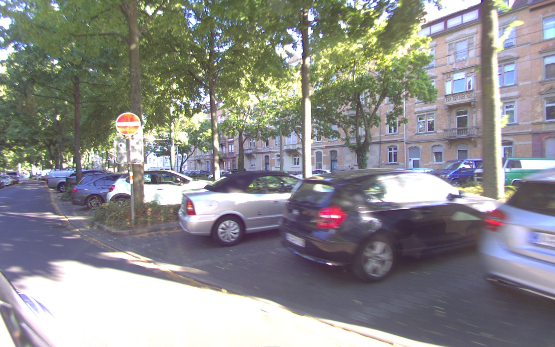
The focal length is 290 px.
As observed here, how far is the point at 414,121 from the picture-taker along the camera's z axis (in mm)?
33862

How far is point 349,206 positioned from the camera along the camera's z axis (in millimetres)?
5107

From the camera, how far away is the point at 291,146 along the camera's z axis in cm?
4810

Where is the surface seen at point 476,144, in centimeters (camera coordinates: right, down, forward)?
(2070, -278, 2932)

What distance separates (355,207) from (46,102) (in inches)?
745

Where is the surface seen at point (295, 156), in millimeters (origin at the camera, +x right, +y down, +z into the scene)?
(3843, -2640, 49940)

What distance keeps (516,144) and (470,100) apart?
5.69 m

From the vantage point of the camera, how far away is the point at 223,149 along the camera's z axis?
67.0m

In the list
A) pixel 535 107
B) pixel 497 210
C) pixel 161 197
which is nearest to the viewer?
pixel 497 210

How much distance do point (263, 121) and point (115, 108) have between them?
1668 centimetres

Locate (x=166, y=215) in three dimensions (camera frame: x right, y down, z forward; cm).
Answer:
(-282, 111, 766)

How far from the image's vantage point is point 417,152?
34.1 meters

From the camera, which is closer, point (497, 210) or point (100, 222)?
point (497, 210)

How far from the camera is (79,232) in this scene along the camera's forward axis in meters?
7.78

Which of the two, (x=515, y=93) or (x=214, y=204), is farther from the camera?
(x=515, y=93)

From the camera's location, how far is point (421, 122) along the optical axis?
3398 cm

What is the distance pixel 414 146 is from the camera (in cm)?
3402

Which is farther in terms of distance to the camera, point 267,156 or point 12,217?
point 267,156

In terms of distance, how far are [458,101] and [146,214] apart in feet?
107

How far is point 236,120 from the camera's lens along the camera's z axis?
3395 cm

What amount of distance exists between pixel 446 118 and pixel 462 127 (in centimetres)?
508

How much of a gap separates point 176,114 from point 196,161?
60737 millimetres

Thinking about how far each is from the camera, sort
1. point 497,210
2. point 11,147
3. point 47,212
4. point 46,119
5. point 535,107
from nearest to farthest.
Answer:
point 497,210 → point 47,212 → point 535,107 → point 46,119 → point 11,147
